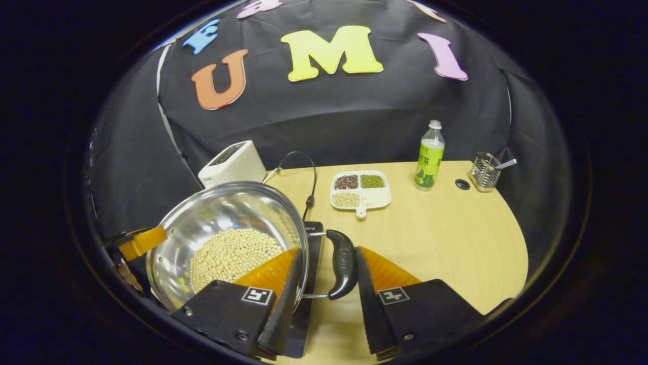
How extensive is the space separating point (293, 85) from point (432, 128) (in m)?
0.493

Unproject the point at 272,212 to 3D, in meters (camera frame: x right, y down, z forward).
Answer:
(-0.073, 0.040, 0.213)

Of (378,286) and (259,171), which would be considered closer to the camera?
(378,286)

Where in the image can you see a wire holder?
[483,172]

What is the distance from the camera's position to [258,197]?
8.73 inches

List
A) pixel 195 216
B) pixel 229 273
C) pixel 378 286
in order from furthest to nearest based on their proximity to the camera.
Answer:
1. pixel 195 216
2. pixel 229 273
3. pixel 378 286

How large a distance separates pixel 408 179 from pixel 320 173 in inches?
11.40

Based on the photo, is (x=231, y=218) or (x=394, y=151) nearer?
(x=231, y=218)

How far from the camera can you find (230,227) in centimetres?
22.8

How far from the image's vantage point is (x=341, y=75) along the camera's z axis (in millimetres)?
455

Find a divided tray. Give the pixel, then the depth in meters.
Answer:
(360, 190), 0.429 meters

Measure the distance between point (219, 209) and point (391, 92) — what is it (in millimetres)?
651

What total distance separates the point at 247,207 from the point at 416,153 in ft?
2.201

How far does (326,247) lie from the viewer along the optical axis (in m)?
0.312

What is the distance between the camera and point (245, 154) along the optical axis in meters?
0.442

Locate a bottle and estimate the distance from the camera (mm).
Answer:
(430, 157), 332 mm

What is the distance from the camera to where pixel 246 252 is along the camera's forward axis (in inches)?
7.53

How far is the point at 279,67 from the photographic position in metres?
0.435

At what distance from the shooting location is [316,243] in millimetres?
299

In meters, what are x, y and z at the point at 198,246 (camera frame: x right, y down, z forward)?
(-0.212, 0.114, 0.192)
